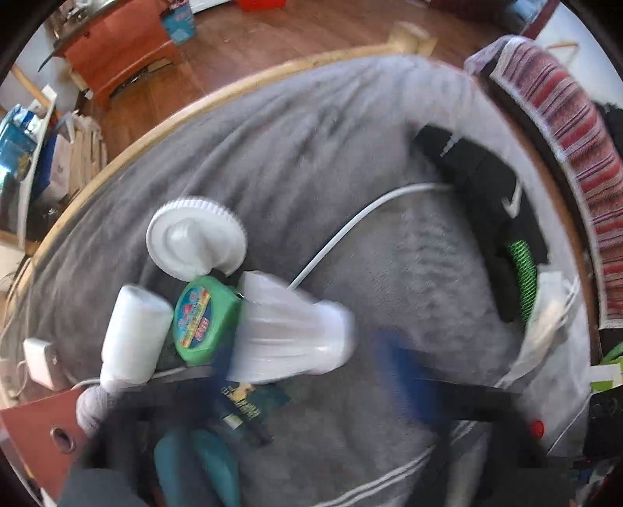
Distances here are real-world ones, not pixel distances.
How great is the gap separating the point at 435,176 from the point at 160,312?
9.48 inches

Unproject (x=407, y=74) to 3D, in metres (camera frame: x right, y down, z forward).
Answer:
(0.112, -0.223, 0.201)

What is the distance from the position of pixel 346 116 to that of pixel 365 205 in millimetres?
92

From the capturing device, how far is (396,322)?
0.555 ft

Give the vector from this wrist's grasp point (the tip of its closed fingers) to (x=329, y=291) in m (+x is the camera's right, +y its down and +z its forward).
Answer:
(0.013, -0.015, 0.040)

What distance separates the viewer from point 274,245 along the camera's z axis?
172mm

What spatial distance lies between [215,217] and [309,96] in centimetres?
16.0

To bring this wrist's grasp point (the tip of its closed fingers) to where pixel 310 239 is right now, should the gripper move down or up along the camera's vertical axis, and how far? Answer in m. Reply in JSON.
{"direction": "up", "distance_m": 0.052}

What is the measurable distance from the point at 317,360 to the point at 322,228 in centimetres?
9.3

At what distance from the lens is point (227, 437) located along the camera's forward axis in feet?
0.49

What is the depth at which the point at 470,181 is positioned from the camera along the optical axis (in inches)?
6.12

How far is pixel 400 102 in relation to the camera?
0.19 m

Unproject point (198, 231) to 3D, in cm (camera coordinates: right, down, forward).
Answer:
(-6.8, -1.9, 13.2)

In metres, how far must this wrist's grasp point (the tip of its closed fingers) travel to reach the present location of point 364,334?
0.06

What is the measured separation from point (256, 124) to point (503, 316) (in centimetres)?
28.5

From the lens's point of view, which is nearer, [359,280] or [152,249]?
[152,249]

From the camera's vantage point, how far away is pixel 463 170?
0.16 metres

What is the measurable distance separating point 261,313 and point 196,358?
0.05 m

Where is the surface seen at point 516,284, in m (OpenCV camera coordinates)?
(0.175, 0.018, 0.150)

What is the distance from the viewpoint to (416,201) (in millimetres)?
182

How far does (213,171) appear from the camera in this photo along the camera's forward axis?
0.580ft

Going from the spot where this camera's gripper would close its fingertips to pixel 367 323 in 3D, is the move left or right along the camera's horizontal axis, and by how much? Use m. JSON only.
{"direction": "right", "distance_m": 0.041}

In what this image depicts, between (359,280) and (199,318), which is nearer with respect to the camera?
(199,318)

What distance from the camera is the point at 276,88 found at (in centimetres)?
19.8

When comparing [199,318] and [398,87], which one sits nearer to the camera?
[199,318]
